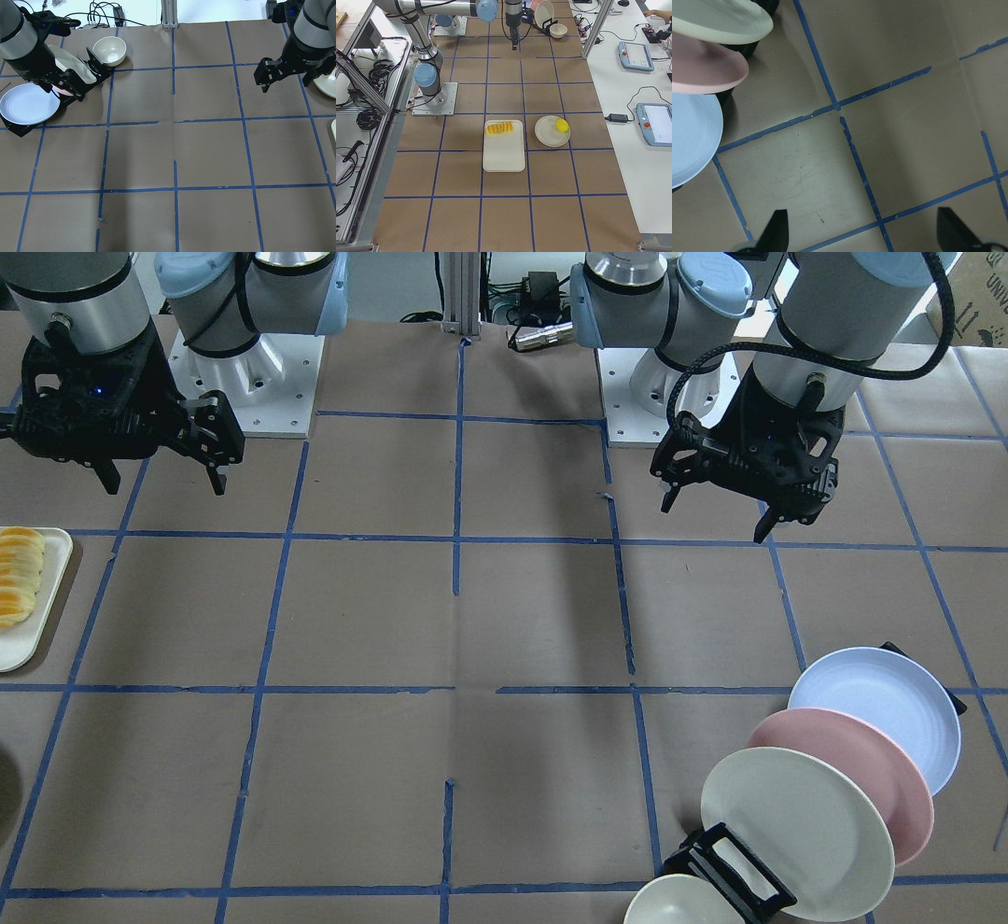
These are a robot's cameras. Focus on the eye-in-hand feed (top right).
How far does the TCP still need to travel forward to reach the level of the blue plate near x=693, y=136 (cm)? Leave out the unit.
Answer: 26.5
Sideways distance, fingertips to the blue plate near x=693, y=136 (cm)?
Answer: 27.1 left
Robot, how far up or down in your own frame do you need to shift to line up with the blue plate near x=693, y=136 (cm)?
Answer: 1.2 up
